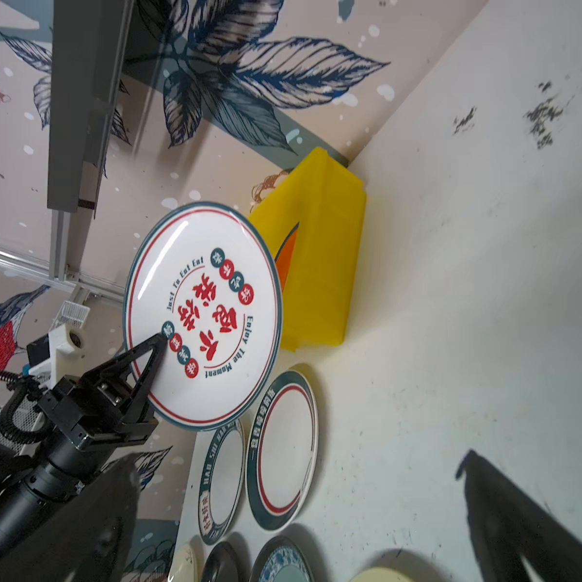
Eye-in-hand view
Does the end effector need a leftward or rightward shift to align with the red-character plate near (x=202, y=285)?
To bring the tool in line with the red-character plate near (x=202, y=285), nudge it left.
left/right distance from the fingertips to the cream plate near (x=285, y=427)
A rough figure will do.
Taken left-right from the claw, the cream plate near (x=285, y=427) is located 2 cm left.
How much reach is still needed along the approach axis to get level with the yellow plastic bin near (x=308, y=219)? A rough figure will do.
Looking down the gripper's axis, the fingertips are behind the yellow plastic bin near (x=308, y=219) by 32 cm.
Is the gripper more to the left than the yellow plastic bin near (x=308, y=219) is?
Yes.
how far away is the red-character plate near (x=202, y=285) from the camera in this shot
A rough figure will do.
The camera sees the red-character plate near (x=202, y=285) at a depth of 32 cm.
What advance is still needed to bring the fingertips level with the cream plate near (x=285, y=427)? A rough figure will do.
The gripper's remaining advance to be level with the cream plate near (x=285, y=427) is 26 cm.
